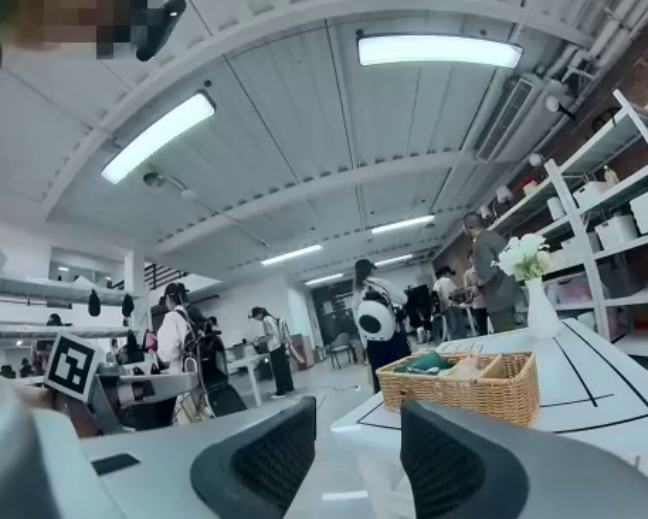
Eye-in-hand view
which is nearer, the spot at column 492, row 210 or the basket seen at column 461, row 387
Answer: The basket seen at column 461, row 387, I think.
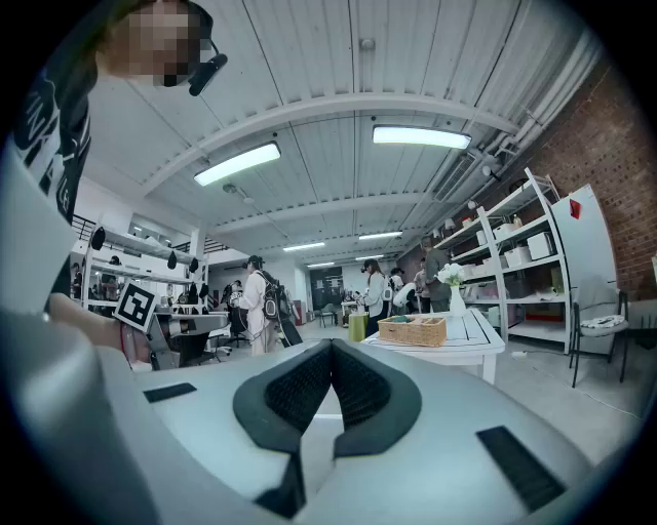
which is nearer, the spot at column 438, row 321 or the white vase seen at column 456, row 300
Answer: The spot at column 438, row 321, I think.
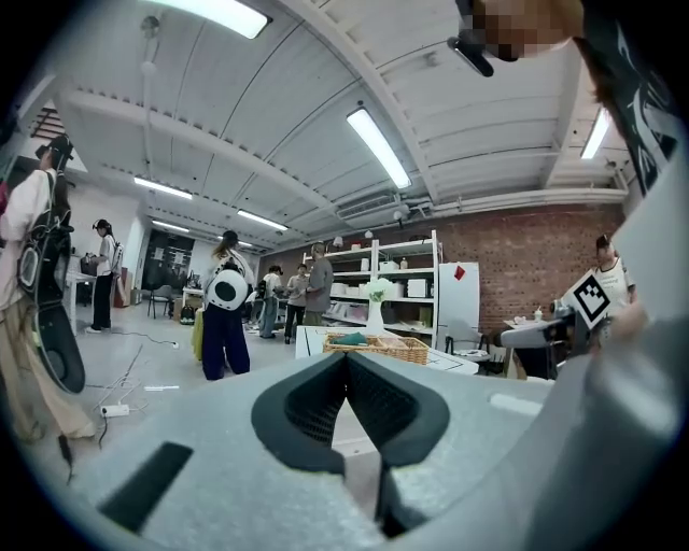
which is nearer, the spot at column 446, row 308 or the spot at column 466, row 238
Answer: The spot at column 446, row 308, I think.
